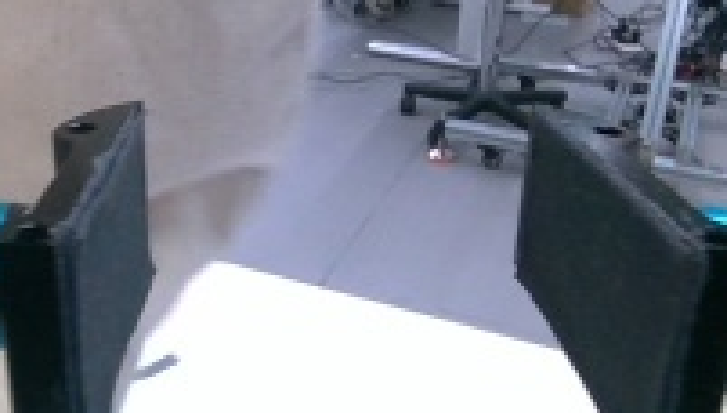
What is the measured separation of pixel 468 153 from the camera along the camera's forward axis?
7.254 ft

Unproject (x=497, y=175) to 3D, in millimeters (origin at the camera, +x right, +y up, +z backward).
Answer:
(340, 85, -2101)

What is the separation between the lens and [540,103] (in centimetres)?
237.5

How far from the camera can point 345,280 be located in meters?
1.656

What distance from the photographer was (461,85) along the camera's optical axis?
2.635 meters

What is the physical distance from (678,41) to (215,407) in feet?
6.183

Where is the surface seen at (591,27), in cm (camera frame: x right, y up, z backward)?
(86.5, 69.5, -309.2)

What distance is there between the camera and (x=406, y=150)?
2.214 metres

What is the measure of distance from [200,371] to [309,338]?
0.078 meters

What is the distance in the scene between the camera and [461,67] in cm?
265.3

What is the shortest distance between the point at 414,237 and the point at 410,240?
25 millimetres

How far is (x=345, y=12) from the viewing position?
3.428 metres

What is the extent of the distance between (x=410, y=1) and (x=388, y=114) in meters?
1.251

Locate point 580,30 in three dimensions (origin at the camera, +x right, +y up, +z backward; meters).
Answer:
(0.809, 0.669, -3.033)

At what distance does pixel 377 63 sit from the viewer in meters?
2.838

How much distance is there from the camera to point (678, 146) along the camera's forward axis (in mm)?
2157

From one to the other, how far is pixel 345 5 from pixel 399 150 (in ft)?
4.788
